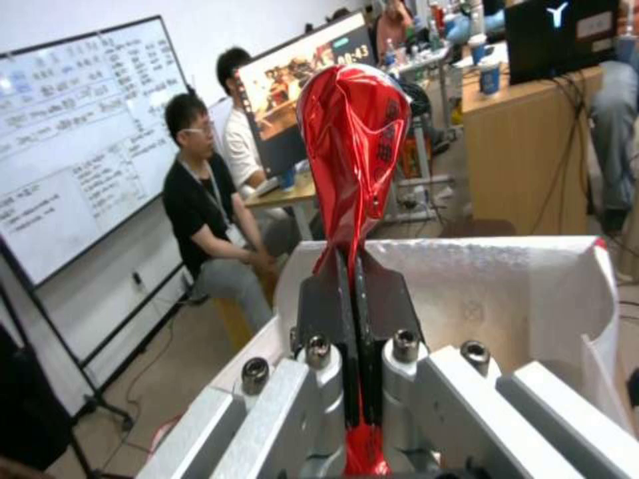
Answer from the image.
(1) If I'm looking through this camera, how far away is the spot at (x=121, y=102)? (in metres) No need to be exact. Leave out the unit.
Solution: 2.2
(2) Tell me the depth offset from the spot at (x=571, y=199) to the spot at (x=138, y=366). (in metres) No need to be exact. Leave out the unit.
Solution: 0.9
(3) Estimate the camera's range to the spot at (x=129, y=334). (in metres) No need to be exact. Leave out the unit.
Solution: 2.4
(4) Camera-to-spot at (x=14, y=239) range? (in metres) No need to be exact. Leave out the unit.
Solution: 1.7
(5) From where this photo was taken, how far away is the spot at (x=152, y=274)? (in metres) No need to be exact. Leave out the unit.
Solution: 2.5
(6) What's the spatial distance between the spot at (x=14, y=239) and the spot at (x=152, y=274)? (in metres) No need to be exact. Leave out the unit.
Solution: 0.9
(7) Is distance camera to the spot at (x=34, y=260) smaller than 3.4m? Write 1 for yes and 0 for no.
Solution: 1
